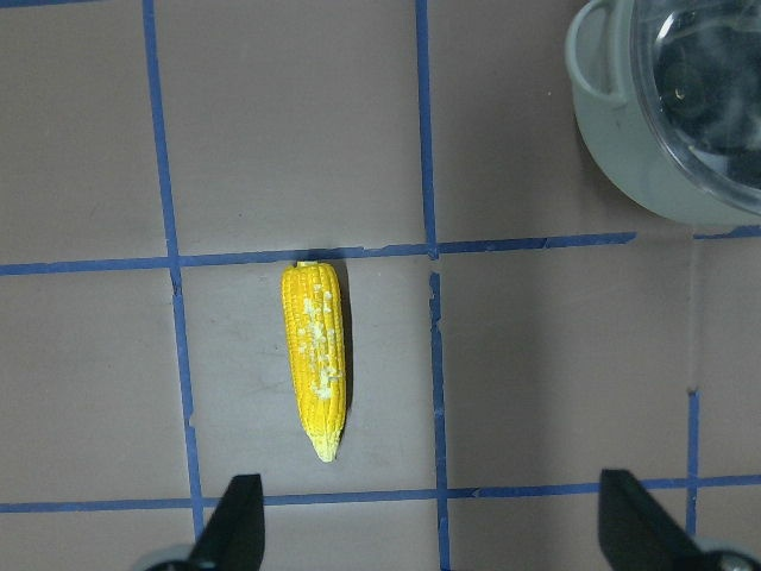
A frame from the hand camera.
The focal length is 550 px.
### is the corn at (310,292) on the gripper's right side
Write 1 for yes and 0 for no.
0

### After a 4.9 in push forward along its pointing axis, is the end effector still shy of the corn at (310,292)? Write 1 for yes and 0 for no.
1

